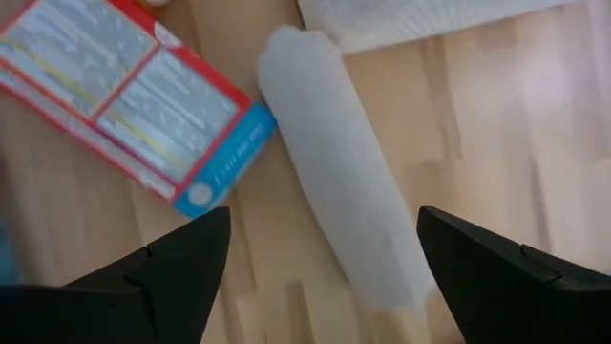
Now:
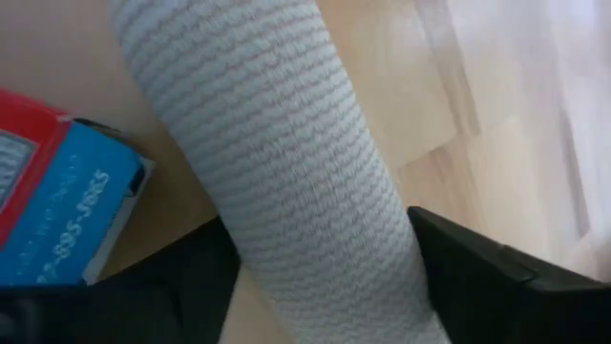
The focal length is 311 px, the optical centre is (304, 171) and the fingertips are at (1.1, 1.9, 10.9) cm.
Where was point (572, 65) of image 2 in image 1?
[543, 129]
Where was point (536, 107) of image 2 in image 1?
[509, 150]
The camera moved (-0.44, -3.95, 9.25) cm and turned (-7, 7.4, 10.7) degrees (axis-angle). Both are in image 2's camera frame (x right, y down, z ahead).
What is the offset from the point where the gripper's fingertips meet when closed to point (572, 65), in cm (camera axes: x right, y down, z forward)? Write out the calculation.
Same point in image 1: (543, 129)
Lens distortion: small
Corrected for the turn = (543, 129) rotated by (7, -7.4, -10.7) degrees = (477, 57)
Disparity in x = 477 − 572 = -95 px
Pixels from centre = 477 − 304 = 173 px
Depth = (focal length × move right − pixels from centre × move ahead) / disparity = (311 × (-0.44) − 173 × 9.25) / (-95) = (-136.84 − 1600.25) / (-95) = -1737.09 / (-95) = 18.3 cm
Right of the camera ≈ 16.0 cm
Down from the camera ≈ -6.3 cm
Offset = (right, down, depth) − fingertips = (16.0, -6.3, 18.3) − (1.1, 1.9, 10.9) = (14.9, -8.2, 7.4) cm
Is that point where the fingertips would close? no
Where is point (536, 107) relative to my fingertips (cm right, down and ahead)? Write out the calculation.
Same point in image 1: (509, 150)
Lens distortion: small
Corrected for the turn = (509, 150) rotated by (7, -7.4, -10.7) degrees = (449, 82)
Disparity in x = 449 − 536 = -87 px
Pixels from centre = 449 − 304 = 145 px
Depth = (focal length × move right − pixels from centre × move ahead) / disparity = (311 × (-0.44) − 145 × 9.25) / (-87) = (-136.84 − 1341.25) / (-87) = -1478.09 / (-87) = 17.0 cm
Right of the camera = (x − centre x) × depth / focal length = (536 − 304) × 17.0 / 311 = 12.7 cm
Down from the camera = (y − centre y) × depth / focal length = (107 − 171) × 17.0 / 311 = -3.5 cm
Offset = (right, down, depth) − fingertips = (12.7, -3.5, 17.0) − (1.1, 1.9, 10.9) = (11.6, -5.4, 6.1) cm
Is that point where the fingertips would close? no
